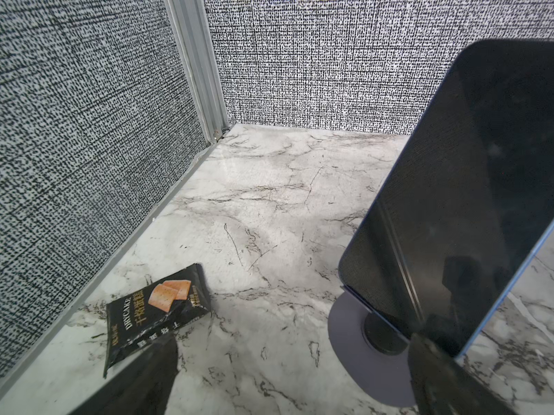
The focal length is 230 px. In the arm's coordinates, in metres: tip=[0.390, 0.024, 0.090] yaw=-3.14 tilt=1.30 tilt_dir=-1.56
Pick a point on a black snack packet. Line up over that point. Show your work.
Black snack packet: at (158, 313)
Going straight down, the gripper lands at: (292, 394)
Offset right in the picture ≈ -0.100 m
Offset up in the picture ≈ 0.043 m
Picture right, in the arm's axes = (cos(yaw), sin(yaw)) = (cos(-3.14), sin(-3.14)) = (-1.000, -0.002)
Picture up, in the arm's axes = (-sin(yaw), cos(yaw)) = (0.002, -1.000)
Move = offset right * picture right + offset up * picture up = -0.100 * (-1.000, -0.002) + 0.043 * (0.002, -1.000) = (0.100, -0.043) m
Goal = tip + move = (0.390, 0.024) + (0.100, -0.043) = (0.490, -0.019) m
Distance to move = sqrt(0.100^2 + (-0.043)^2) = 0.109 m
Lined up to begin with (within 0.02 m)? 0.109 >= 0.02, so no
